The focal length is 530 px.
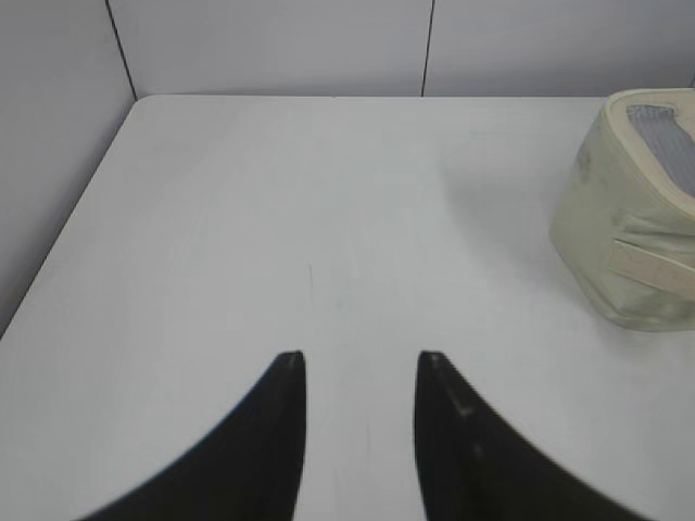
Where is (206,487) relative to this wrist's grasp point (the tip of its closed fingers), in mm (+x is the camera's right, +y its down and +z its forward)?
(-21, -4, -52)

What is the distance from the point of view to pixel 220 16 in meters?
0.663

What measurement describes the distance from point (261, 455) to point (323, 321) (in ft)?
1.236

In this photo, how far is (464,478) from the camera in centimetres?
7.6

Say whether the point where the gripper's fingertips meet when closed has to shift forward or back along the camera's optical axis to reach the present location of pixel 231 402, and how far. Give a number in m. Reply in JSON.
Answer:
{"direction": "forward", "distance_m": 0.280}

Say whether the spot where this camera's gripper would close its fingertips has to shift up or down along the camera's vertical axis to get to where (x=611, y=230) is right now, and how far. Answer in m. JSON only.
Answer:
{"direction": "up", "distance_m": 0.045}

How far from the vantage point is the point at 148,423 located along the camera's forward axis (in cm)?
38.8

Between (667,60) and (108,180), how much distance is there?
73.1cm

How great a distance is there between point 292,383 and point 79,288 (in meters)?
0.445

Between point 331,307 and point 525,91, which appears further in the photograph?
point 525,91

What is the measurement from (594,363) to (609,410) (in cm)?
4.0

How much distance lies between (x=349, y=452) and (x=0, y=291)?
1.087 ft

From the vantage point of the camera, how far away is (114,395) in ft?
1.327

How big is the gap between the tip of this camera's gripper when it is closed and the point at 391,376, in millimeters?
304

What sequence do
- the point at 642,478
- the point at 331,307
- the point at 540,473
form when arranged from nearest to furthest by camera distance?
1. the point at 540,473
2. the point at 642,478
3. the point at 331,307

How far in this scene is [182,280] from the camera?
1.597ft

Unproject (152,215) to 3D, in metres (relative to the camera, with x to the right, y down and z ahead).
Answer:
(-0.200, -0.028, 0.552)

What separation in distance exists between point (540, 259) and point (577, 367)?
11.6cm

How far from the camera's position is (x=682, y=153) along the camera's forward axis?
1.270 feet

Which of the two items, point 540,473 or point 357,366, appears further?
point 357,366

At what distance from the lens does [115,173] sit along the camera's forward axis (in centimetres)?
60.4

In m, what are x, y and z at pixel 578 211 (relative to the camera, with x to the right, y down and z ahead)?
(0.198, -0.027, 0.460)

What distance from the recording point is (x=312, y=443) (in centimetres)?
37.7

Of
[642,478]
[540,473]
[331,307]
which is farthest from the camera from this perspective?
[331,307]

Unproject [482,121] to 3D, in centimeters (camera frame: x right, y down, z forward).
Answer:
(17.1, -15.4, 67.8)

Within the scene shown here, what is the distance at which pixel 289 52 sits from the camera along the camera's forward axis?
0.697 meters

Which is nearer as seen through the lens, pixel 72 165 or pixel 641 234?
pixel 641 234
